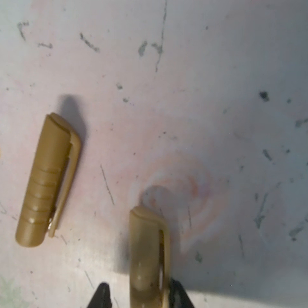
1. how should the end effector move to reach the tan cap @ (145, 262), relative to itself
Right: 0.2 inches / up: 0.5 inches / forward: 0.2 inches.
